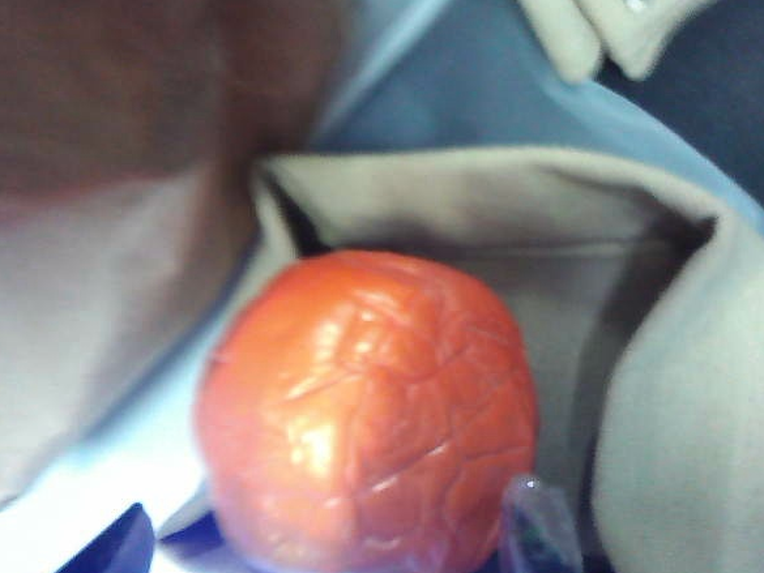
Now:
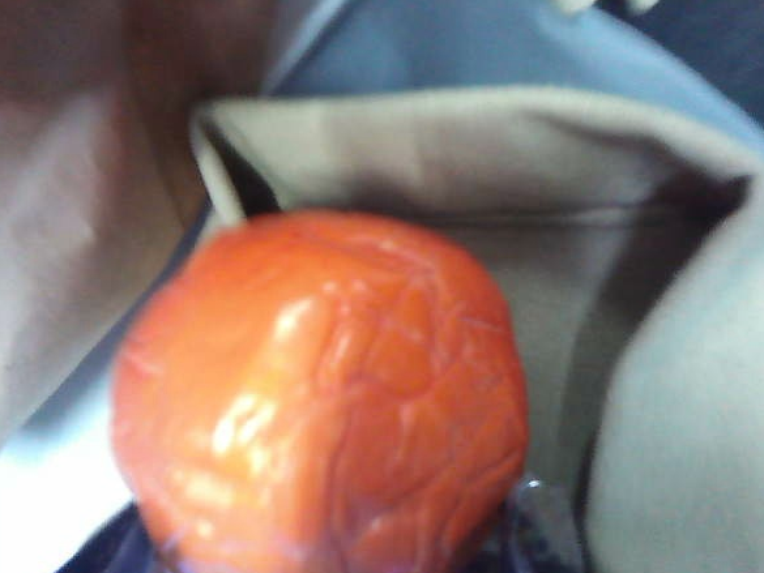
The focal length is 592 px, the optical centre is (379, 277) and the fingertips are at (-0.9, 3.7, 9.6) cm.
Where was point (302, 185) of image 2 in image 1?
[345, 224]
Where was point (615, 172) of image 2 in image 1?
[612, 214]
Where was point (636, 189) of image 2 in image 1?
[630, 228]
